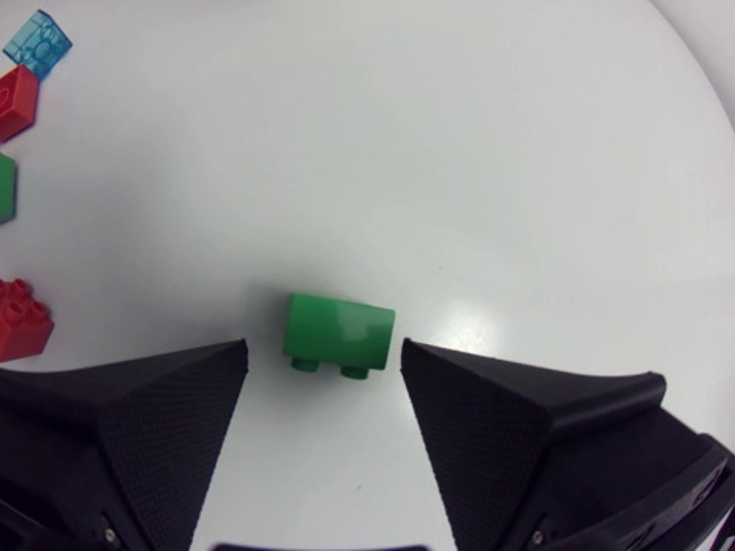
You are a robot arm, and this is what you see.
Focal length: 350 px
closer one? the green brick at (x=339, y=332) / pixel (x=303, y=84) green brick at (x=339, y=332)
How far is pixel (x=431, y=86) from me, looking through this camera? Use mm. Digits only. 146
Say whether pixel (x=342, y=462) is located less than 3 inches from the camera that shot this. no
